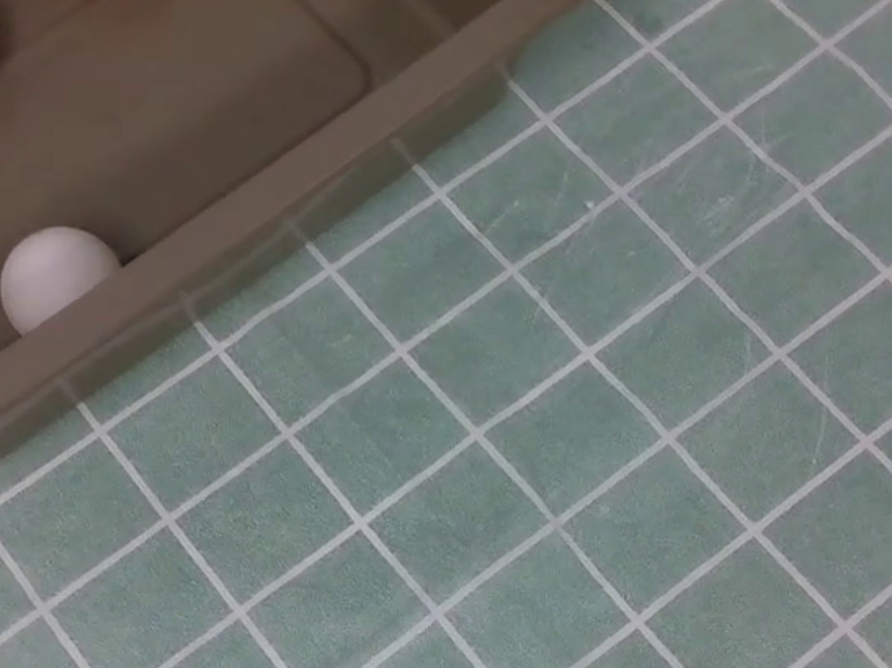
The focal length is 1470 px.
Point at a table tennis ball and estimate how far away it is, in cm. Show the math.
Location: (61, 260)
Endpoints: (2, 302), (96, 237)
Size in the image = sqrt((96 - 2)^2 + (302 - 237)^2) = 114 px
Actual size ≈ 3.6 cm
Depth = focal length * actual size / size in the image = 1470 * 3.6 / 114 = 46.4 cm
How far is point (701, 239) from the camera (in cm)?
50.0
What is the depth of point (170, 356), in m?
0.49
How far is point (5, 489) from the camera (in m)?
0.47
